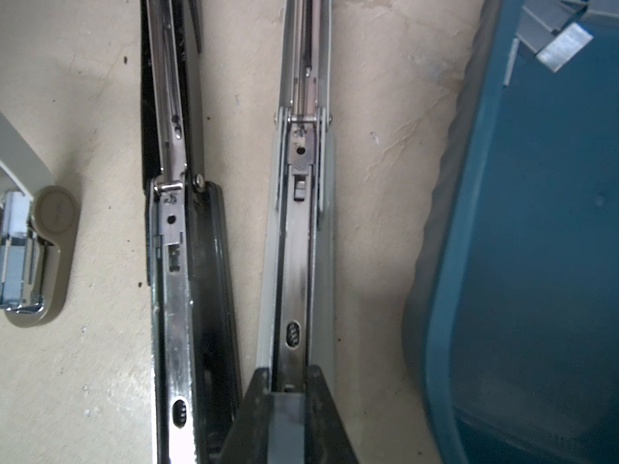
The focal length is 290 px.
Does pixel 538,396 sit beyond the 200 millimetres mark from the camera?
no
Does pixel 195,365 sit beyond the 90 millimetres mark from the camera?
yes
Does pixel 501,270 sit beyond the 300 millimetres mark from the camera?
no
Does pixel 451,231 sit beyond the 150 millimetres mark from the camera?
no
Does pixel 612,185 sit beyond the 97 millimetres mark from the camera?
yes
Does pixel 292,395 sit beyond the 60 millimetres mark from the camera?
yes
Tell me the distance between the camera and pixel 352,51. Reply in plain English.
The camera is 161 millimetres from pixel 352,51.
Any idea how far pixel 451,231 is from pixel 538,396? Reply in plain English.
Roughly 103 millimetres in a straight line.
